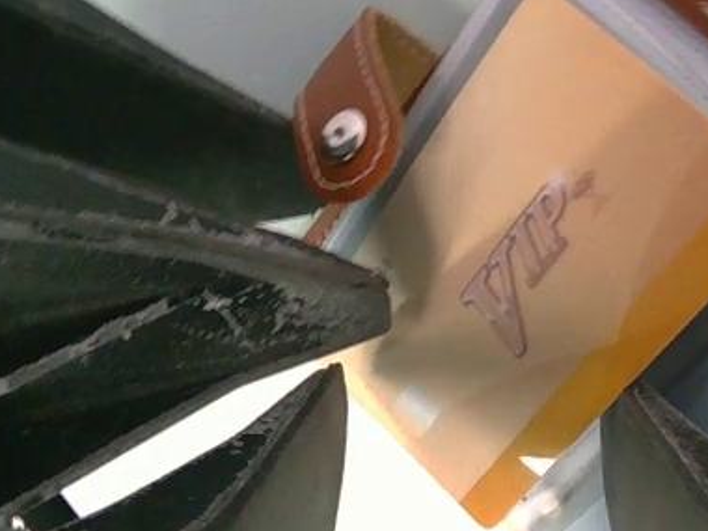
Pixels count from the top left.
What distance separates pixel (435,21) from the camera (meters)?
Pixel (435,21) sits about 0.16 m away.

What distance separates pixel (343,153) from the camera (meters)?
Pixel (343,153) sits about 0.14 m away.

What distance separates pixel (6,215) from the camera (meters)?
Pixel (6,215) sits about 0.10 m away.

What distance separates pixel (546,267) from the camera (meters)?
Pixel (546,267) sits about 0.13 m away.

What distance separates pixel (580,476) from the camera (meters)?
Pixel (580,476) sits about 0.15 m away.

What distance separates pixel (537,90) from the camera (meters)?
Pixel (537,90) sits about 0.13 m away.

